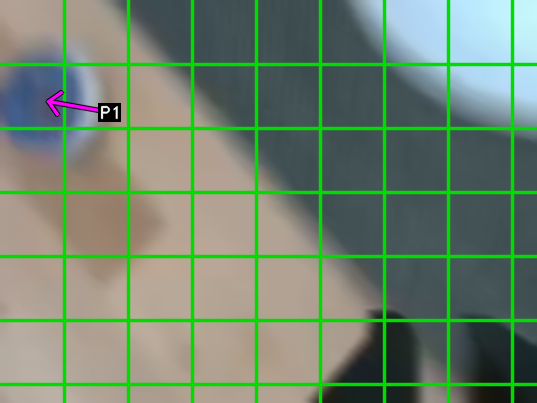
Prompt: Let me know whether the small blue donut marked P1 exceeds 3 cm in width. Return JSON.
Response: {"value": true}

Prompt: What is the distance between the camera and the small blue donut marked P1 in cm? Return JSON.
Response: {"value_cm": 31.0}

